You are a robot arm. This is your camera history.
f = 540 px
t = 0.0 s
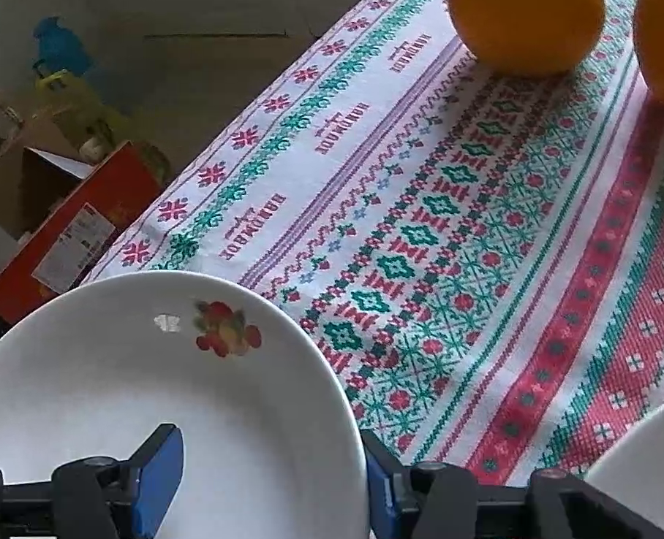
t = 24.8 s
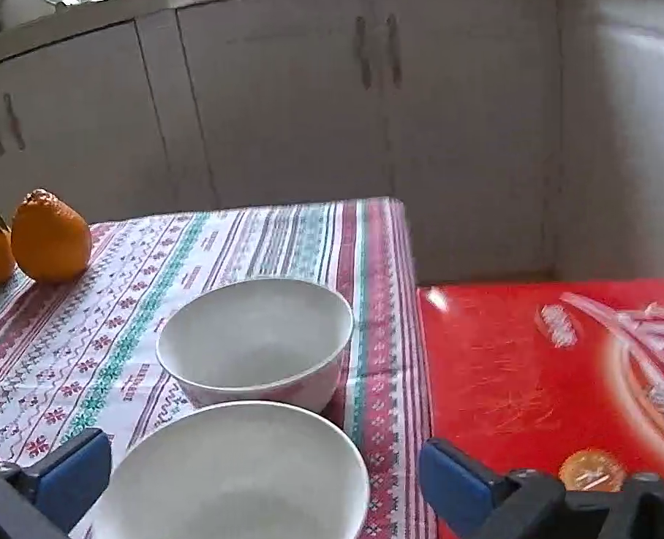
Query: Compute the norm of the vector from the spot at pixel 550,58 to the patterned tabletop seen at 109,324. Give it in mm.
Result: The distance is about 978 millimetres.
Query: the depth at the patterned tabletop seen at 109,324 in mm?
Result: The camera is 415 millimetres from the patterned tabletop seen at 109,324.
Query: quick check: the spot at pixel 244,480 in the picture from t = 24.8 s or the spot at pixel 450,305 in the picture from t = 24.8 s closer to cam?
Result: The spot at pixel 244,480 in the picture from t = 24.8 s is nearer the lens.
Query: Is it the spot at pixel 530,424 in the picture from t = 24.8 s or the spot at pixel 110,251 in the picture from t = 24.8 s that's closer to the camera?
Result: The spot at pixel 530,424 in the picture from t = 24.8 s is nearer.
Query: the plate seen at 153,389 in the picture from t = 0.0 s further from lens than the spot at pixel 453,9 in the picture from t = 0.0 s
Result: no
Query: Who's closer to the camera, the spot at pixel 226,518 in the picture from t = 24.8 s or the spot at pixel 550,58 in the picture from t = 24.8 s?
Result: The spot at pixel 226,518 in the picture from t = 24.8 s, I think.
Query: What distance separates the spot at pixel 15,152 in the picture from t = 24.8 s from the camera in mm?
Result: Estimated at 1082 millimetres.
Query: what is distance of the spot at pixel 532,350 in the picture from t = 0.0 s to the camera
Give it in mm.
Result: Estimated at 174 millimetres.
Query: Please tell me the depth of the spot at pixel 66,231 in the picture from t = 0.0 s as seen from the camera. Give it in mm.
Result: It's 685 millimetres away.
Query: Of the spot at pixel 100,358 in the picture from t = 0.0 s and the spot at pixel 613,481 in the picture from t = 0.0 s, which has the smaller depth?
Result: That's the spot at pixel 613,481 in the picture from t = 0.0 s.
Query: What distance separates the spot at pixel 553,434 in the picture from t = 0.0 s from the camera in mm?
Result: The depth is 155 millimetres.
